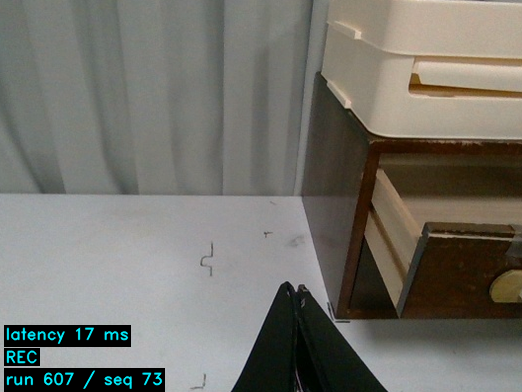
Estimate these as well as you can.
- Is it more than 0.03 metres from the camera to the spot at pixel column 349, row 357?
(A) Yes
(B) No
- (A) Yes
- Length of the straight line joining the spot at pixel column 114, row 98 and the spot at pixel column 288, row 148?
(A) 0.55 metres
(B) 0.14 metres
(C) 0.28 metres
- (C) 0.28 metres
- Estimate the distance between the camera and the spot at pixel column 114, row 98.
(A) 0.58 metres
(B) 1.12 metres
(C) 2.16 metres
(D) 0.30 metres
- (A) 0.58 metres
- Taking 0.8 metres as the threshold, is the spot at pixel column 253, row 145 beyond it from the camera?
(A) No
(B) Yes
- (A) No
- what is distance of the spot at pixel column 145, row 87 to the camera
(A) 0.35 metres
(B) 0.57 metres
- (B) 0.57 metres
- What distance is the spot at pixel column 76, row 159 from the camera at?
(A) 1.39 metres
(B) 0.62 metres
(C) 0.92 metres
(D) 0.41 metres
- (B) 0.62 metres
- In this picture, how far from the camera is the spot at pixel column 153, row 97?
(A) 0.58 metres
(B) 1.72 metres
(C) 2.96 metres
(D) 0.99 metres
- (A) 0.58 metres
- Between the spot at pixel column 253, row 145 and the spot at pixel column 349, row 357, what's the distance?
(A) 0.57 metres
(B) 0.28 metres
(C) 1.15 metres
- (A) 0.57 metres
